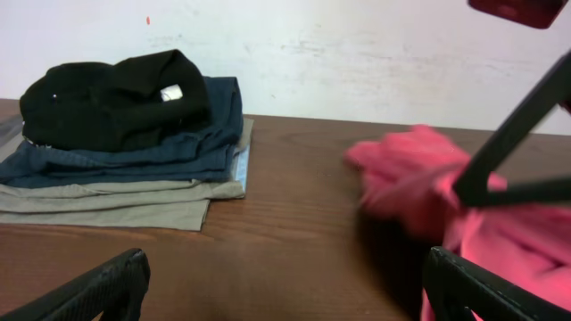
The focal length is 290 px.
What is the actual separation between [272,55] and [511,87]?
50.8 centimetres

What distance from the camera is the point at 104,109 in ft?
1.193

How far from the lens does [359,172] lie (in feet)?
1.496

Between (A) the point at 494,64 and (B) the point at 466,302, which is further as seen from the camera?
(A) the point at 494,64

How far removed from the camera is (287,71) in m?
0.565

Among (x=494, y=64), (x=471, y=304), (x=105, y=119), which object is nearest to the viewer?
(x=471, y=304)

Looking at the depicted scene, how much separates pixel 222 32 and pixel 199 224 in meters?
0.363

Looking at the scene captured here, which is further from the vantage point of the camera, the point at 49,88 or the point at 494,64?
the point at 494,64

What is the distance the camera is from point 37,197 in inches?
12.81

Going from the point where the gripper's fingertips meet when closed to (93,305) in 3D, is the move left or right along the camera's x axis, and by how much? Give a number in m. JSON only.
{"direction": "left", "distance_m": 0.046}

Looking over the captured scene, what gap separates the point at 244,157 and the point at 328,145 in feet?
0.540

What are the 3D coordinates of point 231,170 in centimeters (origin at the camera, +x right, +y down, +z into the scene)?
(-7.6, 1.3, 39.4)

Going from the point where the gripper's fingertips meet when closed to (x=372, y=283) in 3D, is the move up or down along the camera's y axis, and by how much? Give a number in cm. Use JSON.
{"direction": "down", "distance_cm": 8.7}

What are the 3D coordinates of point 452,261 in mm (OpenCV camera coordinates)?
(47, 29, 82)

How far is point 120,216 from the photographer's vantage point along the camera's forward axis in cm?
32.5

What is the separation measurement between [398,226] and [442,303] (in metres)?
0.287

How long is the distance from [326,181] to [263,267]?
17.8 cm

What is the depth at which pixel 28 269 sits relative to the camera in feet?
0.855

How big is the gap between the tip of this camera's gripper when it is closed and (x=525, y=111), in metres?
0.115

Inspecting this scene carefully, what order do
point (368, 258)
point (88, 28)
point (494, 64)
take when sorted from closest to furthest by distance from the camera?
point (368, 258) < point (88, 28) < point (494, 64)

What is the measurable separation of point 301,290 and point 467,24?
1.842 ft

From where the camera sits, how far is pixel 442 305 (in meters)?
0.086

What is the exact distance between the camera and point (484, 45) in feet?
1.826

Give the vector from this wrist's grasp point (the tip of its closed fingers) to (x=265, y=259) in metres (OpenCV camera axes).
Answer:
(-0.022, 0.068, 0.202)

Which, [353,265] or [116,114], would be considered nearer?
[353,265]

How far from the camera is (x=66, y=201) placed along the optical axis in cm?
32.5

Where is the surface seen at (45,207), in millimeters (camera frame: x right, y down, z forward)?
(-269, 52, 318)
